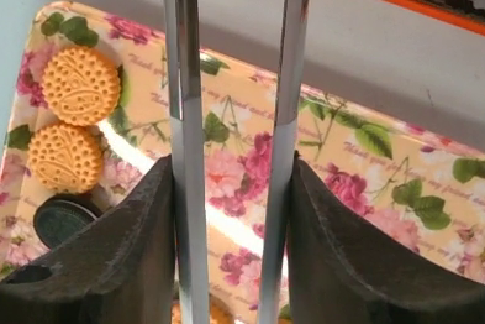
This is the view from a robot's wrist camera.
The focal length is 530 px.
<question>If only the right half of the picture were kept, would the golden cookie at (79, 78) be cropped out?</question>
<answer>yes</answer>
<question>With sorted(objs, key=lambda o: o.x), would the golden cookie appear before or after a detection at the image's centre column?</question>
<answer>before</answer>
